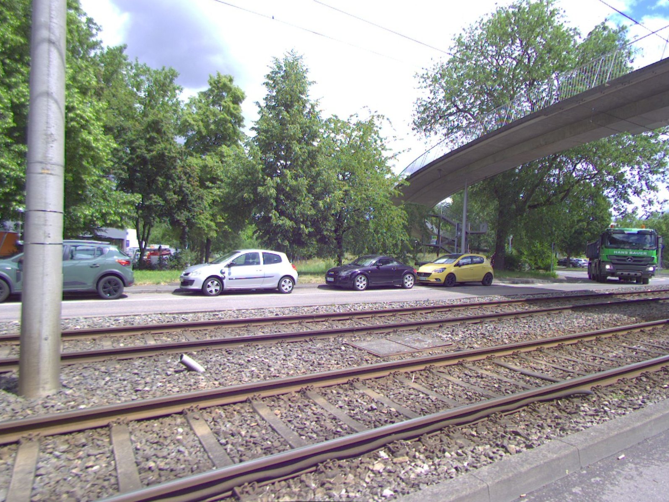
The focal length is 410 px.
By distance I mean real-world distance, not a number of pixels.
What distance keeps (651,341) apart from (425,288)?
26.8ft

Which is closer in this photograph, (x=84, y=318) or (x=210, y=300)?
(x=84, y=318)

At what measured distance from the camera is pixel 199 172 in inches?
1170

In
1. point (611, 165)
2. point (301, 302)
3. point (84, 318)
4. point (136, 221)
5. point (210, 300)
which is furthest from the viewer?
point (136, 221)

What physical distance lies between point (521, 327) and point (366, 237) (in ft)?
46.4

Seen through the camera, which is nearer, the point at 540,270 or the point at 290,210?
the point at 290,210

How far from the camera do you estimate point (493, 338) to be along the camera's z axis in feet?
24.4

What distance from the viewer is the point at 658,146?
23254 millimetres

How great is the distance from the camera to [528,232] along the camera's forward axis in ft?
93.4

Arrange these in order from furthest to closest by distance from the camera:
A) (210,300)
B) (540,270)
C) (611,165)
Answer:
1. (540,270)
2. (611,165)
3. (210,300)

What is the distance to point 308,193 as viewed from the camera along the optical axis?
17.1m

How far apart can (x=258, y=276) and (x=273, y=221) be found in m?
4.70

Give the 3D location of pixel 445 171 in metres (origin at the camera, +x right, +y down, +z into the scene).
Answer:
(6.99, -4.82, 26.29)

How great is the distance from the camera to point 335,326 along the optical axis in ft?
27.8

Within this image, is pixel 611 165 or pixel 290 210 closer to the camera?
pixel 290 210

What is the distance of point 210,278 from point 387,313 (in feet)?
19.4

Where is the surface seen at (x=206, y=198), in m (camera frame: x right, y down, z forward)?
(-9.23, -3.60, 29.32)

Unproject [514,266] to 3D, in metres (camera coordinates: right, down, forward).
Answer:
(13.32, 1.09, 31.07)

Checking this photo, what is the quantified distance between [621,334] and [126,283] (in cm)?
1205

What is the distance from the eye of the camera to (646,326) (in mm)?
9614

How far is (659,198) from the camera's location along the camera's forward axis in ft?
86.2

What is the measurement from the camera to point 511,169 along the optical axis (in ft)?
94.7

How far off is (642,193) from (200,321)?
2983 cm
